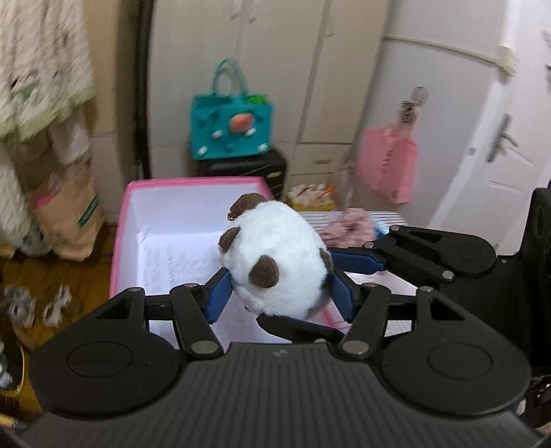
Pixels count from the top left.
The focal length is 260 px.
### Would the gripper need to open wider for the panda plush than for the teal bag at (226, 125)?
no

### Claim one: the panda plush is bigger than the teal bag at (226, 125). Claim two: the teal bag at (226, 125) is bigger than the panda plush. Which claim is true, claim two or claim one?
claim two

